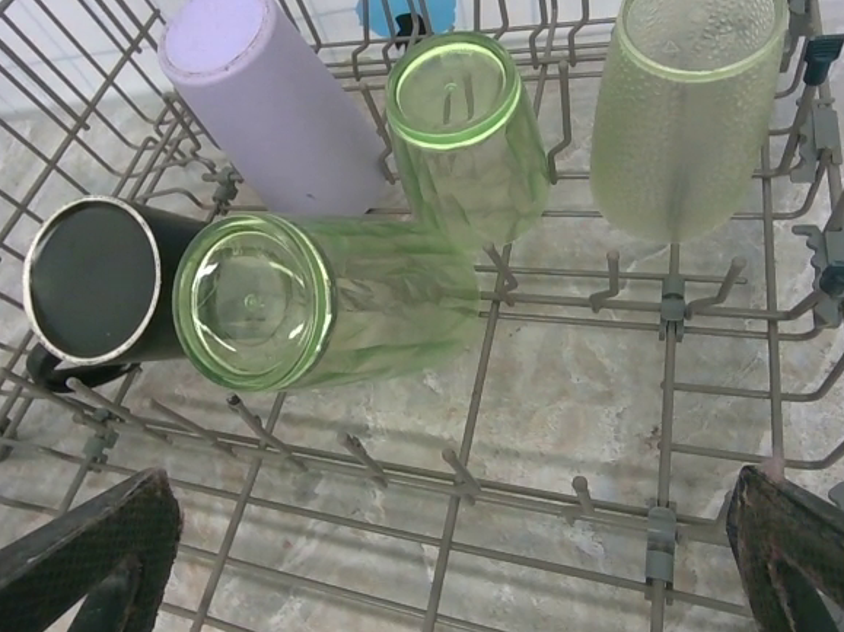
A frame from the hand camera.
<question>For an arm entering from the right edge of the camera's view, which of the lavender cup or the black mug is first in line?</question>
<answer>the lavender cup</answer>
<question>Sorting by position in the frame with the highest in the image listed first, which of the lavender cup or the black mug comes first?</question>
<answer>the lavender cup</answer>
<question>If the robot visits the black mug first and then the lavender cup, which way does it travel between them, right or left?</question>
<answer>right</answer>
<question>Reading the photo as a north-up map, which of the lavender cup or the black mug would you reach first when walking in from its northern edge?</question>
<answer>the lavender cup</answer>
